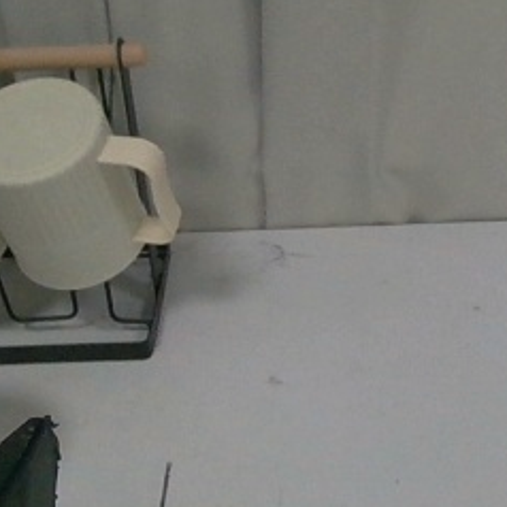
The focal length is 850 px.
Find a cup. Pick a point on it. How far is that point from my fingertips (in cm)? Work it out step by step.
Where the fingertips would meet: pixel (368, 422), depth ≈ 10.0 cm
Cup: pixel (47, 162), depth ≈ 41.8 cm
Ahead = object depth - fingertip depth = 41.8 - 10.0 = 31.8 cm
Right of the fingertips ≈ -13.3 cm
Down from the fingertips ≈ -5.7 cm
Straight-line distance = √(ahead² + right² + down²) = √(31.8² + (-13.3)² + (-5.7)²) = 34.9 cm
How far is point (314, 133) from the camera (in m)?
0.59
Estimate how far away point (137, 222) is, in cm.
48.1
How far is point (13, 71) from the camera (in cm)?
49.0
